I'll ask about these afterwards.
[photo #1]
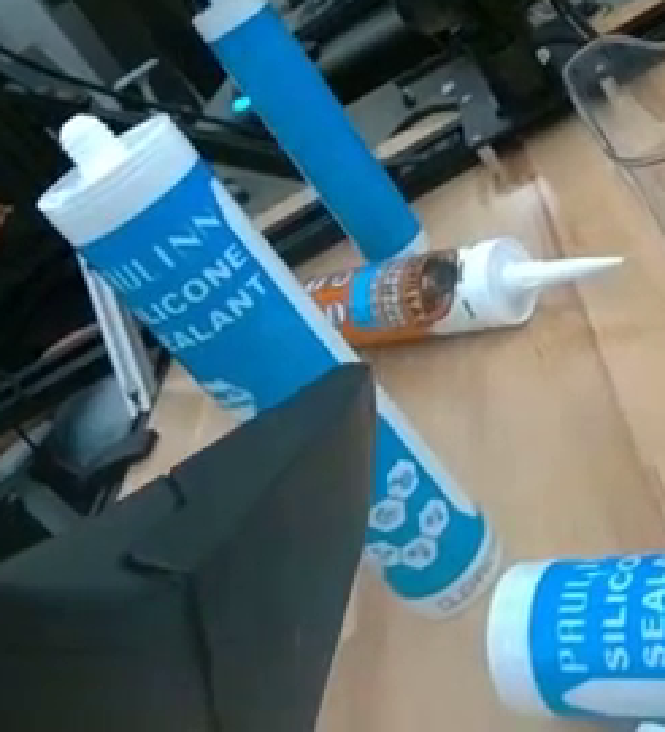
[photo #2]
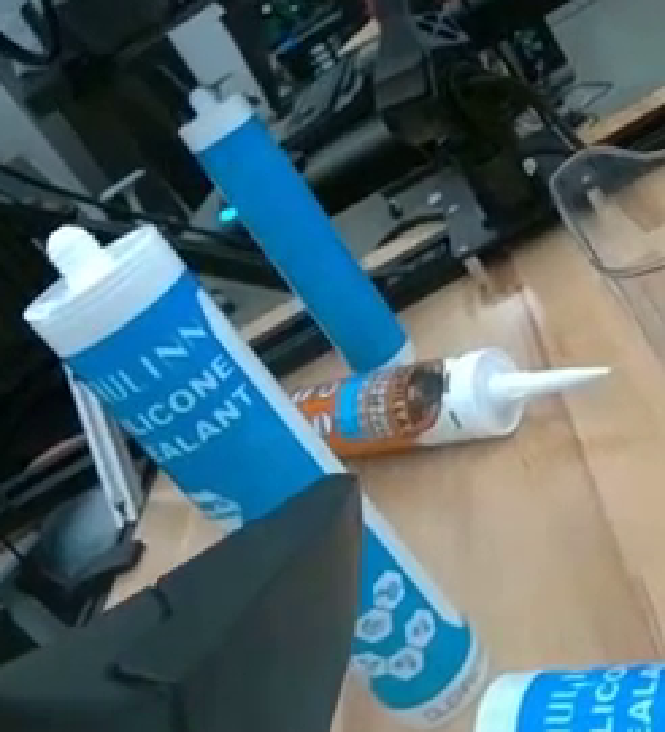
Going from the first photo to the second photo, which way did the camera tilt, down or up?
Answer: up
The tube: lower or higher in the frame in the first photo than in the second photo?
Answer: higher
